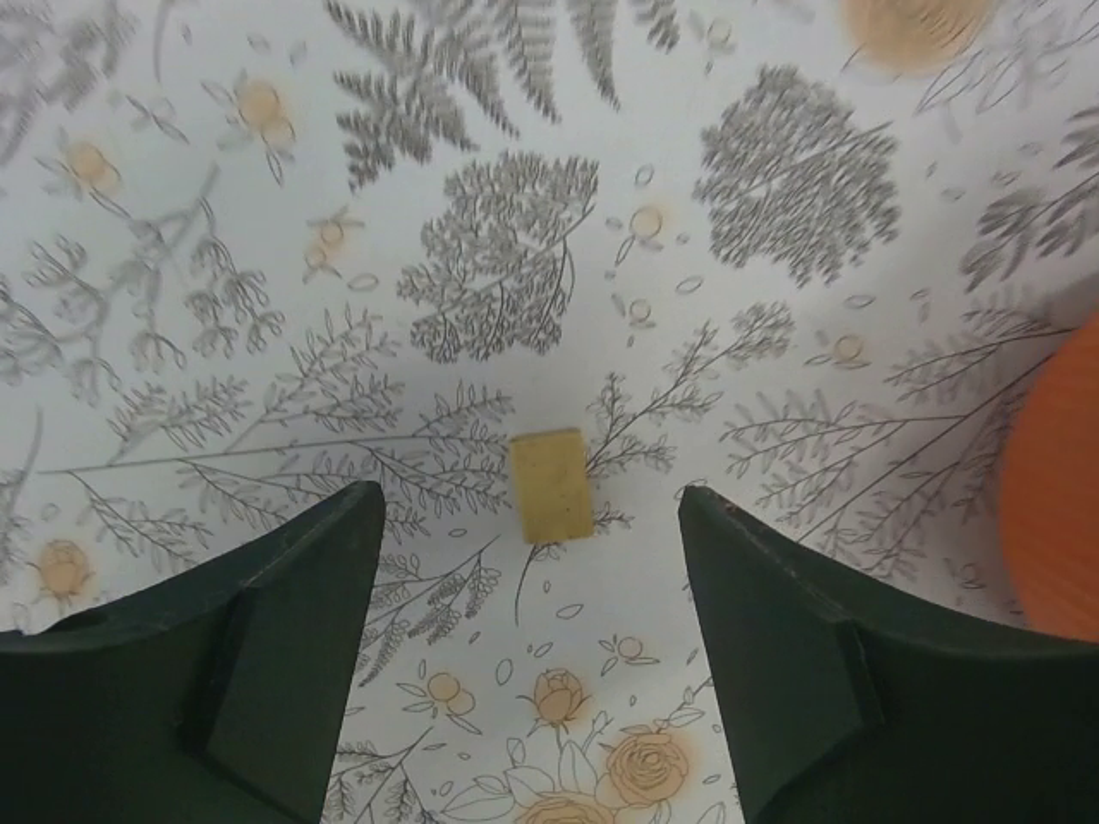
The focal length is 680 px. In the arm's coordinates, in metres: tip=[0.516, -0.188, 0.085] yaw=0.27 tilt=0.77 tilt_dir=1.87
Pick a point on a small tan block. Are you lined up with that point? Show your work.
Small tan block: pixel (546, 459)
Going straight down, the gripper lands at: (536, 460)
Offset right in the image ≈ 0.003 m
Offset up in the image ≈ 0.000 m
Image right, in the arm's axes = (cos(yaw), sin(yaw)) = (cos(0.27), sin(0.27)) = (0.964, 0.267)
Image up, in the arm's axes = (-sin(yaw), cos(yaw)) = (-0.267, 0.964)
Move = offset right × image right + offset up × image up = 0.003 × (0.964, 0.267) + 0.000 × (-0.267, 0.964) = (0.003, 0.001) m
Target = tip + move = (0.516, -0.188) + (0.003, 0.001) = (0.519, -0.187) m
Length of the move = √(0.003² + 0.001²) = 0.003 m
Lined up (within 0.02 m)? 0.003 < 0.02, so yes
